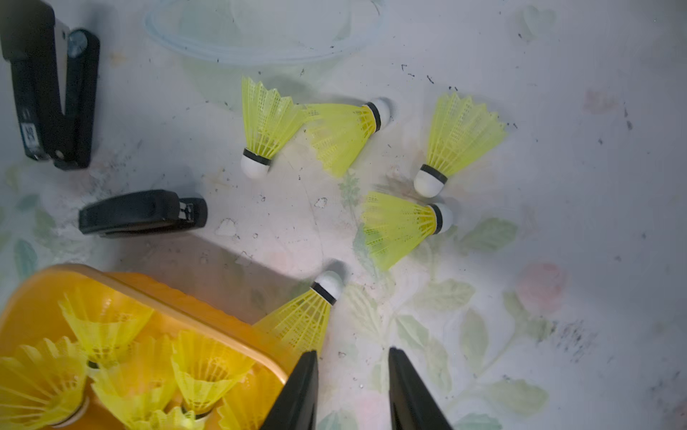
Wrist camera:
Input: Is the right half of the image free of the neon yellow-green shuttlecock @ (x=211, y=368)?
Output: yes
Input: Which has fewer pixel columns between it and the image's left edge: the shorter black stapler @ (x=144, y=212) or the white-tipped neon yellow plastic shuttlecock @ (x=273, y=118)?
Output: the shorter black stapler
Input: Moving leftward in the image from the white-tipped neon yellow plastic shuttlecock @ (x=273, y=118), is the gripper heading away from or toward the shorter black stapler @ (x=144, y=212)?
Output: toward
